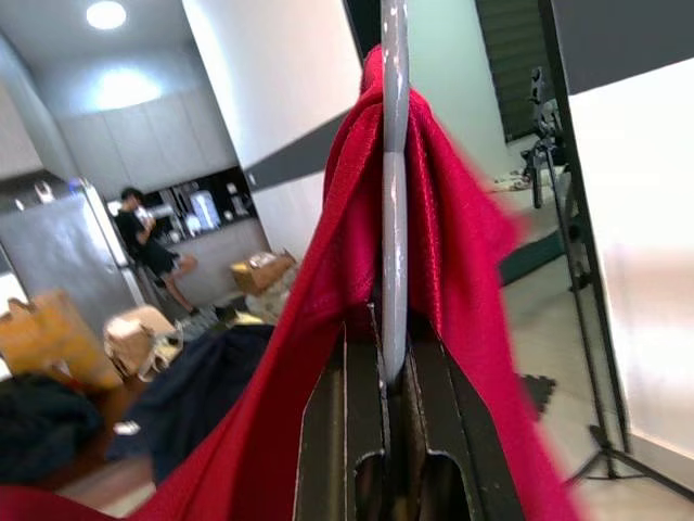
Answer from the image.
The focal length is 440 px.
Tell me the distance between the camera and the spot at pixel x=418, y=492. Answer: 69 millimeters
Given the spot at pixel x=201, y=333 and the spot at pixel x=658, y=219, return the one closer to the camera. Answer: the spot at pixel x=658, y=219
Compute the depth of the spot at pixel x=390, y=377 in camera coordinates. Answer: 81 millimeters
